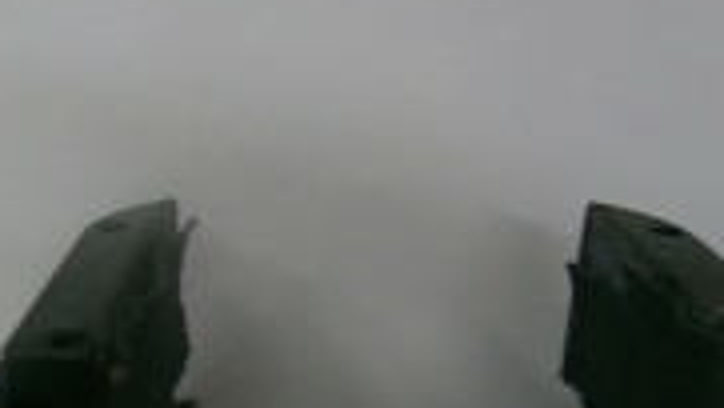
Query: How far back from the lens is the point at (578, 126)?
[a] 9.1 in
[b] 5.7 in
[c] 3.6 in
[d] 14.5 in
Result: b
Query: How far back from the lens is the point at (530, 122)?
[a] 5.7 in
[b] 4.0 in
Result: a
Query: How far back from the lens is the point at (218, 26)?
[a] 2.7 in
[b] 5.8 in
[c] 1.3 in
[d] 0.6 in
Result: b
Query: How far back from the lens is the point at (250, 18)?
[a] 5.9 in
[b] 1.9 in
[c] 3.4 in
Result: a
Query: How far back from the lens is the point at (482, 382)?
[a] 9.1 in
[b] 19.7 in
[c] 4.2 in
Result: c
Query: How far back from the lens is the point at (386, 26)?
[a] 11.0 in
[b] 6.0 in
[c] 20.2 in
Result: b
